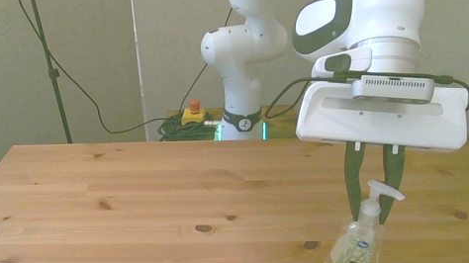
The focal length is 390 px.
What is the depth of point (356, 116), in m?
0.492
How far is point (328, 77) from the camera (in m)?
0.496
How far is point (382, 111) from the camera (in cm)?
48.5
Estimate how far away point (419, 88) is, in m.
0.478
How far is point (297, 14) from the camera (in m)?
0.570
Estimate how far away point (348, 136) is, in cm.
49.2
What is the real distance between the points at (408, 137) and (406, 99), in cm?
4.9
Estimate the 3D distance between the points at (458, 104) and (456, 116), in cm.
1.5
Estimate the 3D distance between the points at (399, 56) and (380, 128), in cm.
8.6
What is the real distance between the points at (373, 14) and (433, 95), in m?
0.124
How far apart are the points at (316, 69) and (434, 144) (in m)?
0.168
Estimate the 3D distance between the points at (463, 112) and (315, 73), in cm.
17.8
